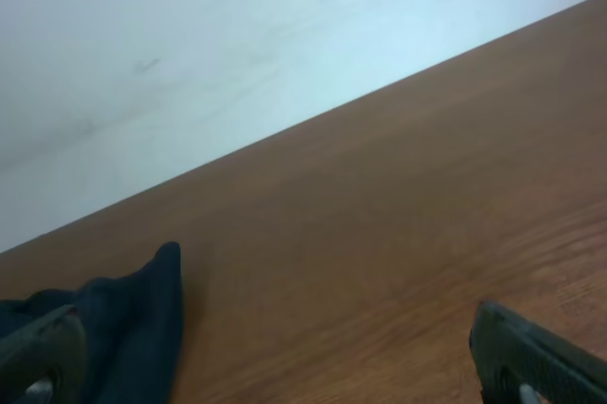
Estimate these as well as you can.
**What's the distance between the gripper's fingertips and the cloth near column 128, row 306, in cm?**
28.9 cm

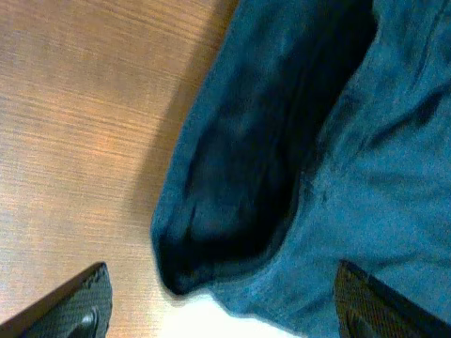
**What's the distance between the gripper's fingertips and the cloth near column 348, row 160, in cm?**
9.5 cm

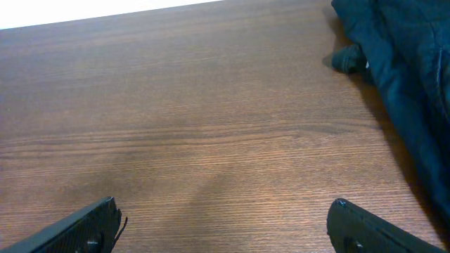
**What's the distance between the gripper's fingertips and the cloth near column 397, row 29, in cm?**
32.0 cm

